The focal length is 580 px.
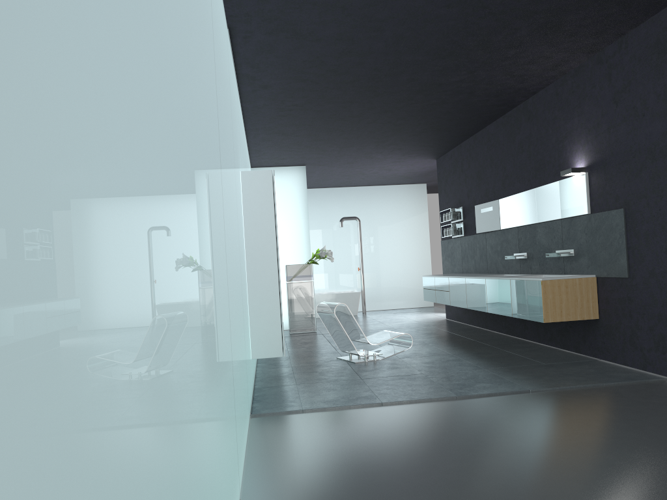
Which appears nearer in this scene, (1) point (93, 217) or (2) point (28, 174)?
(2) point (28, 174)

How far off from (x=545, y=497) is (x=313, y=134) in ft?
26.6

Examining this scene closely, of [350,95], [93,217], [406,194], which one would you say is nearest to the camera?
[93,217]

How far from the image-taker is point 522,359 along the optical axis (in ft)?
25.2

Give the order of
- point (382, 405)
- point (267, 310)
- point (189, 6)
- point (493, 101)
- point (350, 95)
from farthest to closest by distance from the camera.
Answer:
point (493, 101) → point (350, 95) → point (267, 310) → point (382, 405) → point (189, 6)

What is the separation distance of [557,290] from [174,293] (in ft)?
21.5

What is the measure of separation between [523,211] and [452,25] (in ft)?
13.3

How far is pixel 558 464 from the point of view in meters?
3.83

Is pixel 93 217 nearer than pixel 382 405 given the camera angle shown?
Yes

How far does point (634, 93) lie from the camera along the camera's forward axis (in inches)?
251

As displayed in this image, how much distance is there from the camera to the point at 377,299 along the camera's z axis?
17415 mm

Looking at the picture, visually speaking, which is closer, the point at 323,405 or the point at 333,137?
the point at 323,405

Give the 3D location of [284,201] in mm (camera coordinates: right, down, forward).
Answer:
(-1133, -1408, 13308)

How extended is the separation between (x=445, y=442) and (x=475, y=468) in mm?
597

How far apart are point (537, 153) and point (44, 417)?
892 centimetres

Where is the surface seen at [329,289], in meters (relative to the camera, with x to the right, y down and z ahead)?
(-0.11, 0.80, 17.25)

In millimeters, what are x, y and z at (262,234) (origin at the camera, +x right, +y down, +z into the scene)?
(-833, -329, 6808)

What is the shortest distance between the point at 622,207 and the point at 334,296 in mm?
10073

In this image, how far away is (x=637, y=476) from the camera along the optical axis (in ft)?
11.7

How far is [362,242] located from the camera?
1739cm

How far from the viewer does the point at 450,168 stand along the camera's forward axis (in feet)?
41.8

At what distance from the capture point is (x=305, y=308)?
12.5m

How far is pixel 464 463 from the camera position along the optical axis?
3961 mm
